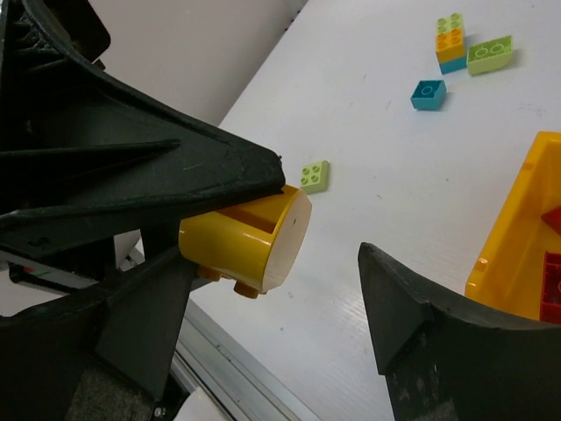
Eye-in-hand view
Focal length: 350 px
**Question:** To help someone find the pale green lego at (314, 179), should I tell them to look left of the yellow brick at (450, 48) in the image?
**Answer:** yes

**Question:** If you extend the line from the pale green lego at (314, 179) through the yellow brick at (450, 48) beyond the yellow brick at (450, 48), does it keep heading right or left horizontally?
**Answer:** right

